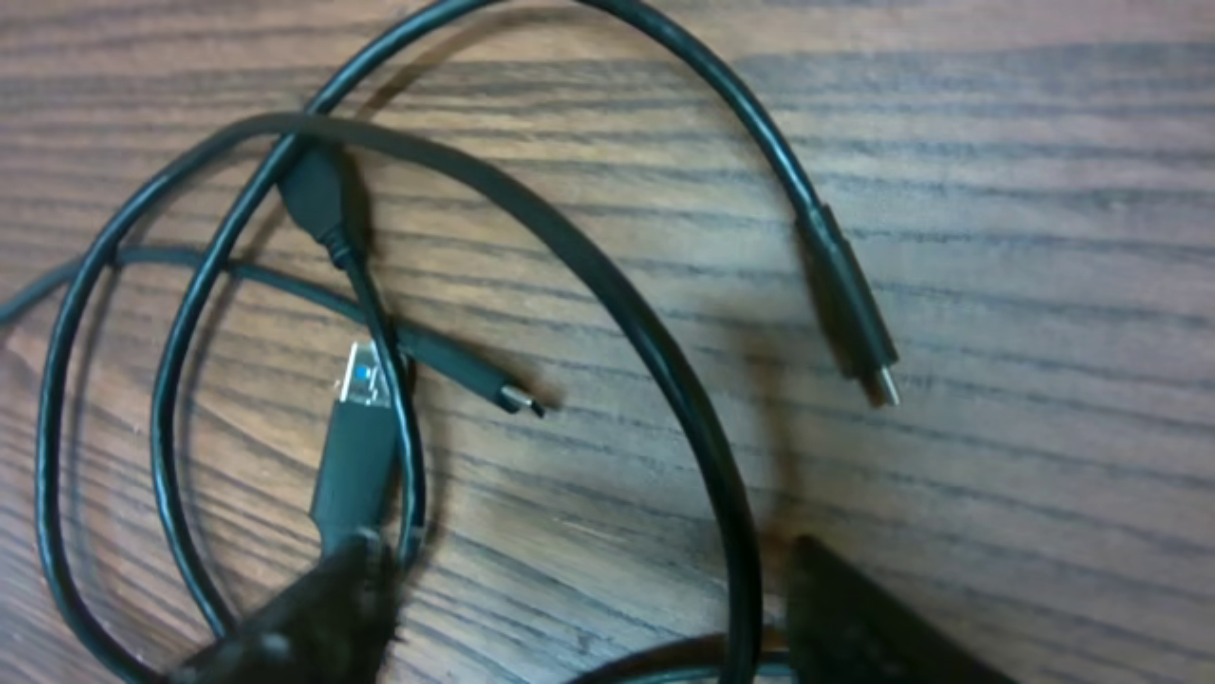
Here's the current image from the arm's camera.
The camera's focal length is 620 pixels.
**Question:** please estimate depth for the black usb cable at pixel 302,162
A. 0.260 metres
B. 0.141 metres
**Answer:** B

